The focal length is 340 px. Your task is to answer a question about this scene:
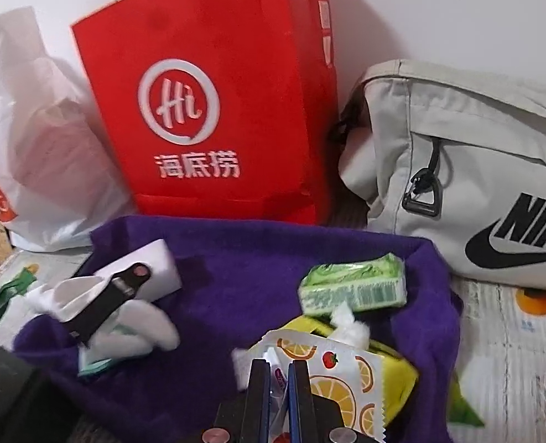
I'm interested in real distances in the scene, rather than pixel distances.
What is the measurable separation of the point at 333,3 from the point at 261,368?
1.171ft

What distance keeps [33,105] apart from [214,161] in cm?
23.0

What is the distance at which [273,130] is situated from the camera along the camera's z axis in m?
0.279

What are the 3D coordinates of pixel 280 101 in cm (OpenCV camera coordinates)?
(0.6, -9.7, 26.3)

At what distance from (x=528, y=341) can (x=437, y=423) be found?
0.420ft

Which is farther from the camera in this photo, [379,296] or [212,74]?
[212,74]

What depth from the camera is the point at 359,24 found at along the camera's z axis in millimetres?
314

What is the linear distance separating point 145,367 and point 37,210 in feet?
0.815

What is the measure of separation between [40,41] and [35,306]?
297 mm

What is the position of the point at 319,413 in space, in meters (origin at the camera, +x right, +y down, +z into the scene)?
(0.013, 0.054, 0.085)

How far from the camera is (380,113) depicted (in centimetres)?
26.3

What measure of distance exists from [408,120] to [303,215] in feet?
0.428

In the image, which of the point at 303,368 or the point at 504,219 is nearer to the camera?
the point at 303,368

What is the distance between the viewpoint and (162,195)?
37.1 cm

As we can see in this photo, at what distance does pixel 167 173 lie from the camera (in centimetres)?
34.5

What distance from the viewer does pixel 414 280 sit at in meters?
0.238

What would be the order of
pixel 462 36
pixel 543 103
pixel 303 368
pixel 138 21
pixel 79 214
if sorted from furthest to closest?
pixel 79 214
pixel 462 36
pixel 138 21
pixel 543 103
pixel 303 368

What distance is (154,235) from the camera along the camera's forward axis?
0.360m

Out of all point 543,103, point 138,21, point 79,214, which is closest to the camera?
point 543,103

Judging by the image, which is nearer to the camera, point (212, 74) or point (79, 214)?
point (212, 74)

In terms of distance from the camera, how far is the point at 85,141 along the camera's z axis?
0.370 metres

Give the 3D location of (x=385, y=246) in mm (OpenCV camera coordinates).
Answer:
(96, 19, 278)

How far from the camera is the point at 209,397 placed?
0.213m
